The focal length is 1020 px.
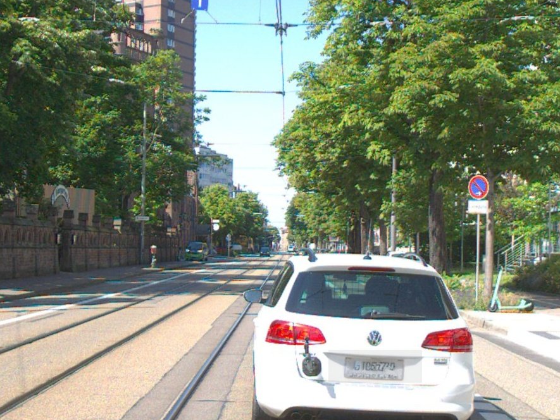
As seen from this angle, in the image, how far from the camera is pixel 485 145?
92.1 ft

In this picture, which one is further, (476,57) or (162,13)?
(476,57)

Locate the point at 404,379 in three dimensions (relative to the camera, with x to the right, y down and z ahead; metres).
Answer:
(0.87, 1.12, 7.15)

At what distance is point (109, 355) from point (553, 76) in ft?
63.4

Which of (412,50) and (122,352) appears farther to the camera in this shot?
(412,50)

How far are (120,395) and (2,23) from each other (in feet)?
116

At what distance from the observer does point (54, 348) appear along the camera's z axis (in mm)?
14688

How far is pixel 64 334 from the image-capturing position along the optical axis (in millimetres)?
16979

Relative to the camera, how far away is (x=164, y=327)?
19.2 metres

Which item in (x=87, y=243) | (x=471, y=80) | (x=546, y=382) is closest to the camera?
(x=546, y=382)

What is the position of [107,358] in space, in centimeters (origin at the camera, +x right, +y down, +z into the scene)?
(-229, 189, 1343)

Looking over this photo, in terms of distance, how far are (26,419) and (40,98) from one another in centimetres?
4008

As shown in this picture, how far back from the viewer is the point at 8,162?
44.2 m

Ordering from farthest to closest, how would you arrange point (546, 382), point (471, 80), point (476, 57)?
point (476, 57) → point (471, 80) → point (546, 382)

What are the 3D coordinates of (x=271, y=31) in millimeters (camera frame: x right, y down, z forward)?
(-185, -3391, 20597)

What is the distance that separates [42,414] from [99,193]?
5752cm

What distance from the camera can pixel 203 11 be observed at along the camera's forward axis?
20.7 m

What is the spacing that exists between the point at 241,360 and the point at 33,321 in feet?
24.8

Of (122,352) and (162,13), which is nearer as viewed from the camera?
(122,352)

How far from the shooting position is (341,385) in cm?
707

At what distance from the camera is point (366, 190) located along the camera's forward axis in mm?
56871

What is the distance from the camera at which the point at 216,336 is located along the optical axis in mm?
17516

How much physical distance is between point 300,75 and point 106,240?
22.7m
